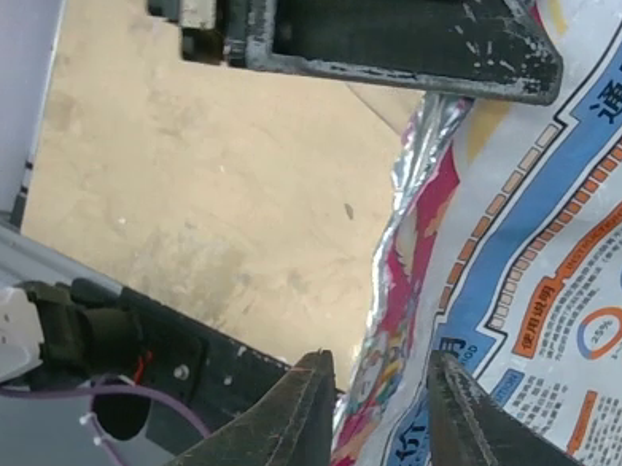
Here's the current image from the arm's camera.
Point 110,341 appears at a camera distance of 65 cm.
Relative to the camera, point 285,170 sits at a depth of 61 cm.
In this image, the depth of point 137,307 is roughly 70 cm.
The camera sees point 508,419 at a depth of 10 cm.
Comparing point 427,11 with point 279,315, the object at greater depth is point 279,315.
Going straight from point 69,422 to point 110,341 covers 17 cm.
Point 508,419 and point 285,170 sit about 52 cm from each other.
In camera coordinates, point 69,422 has a depth of 76 cm.
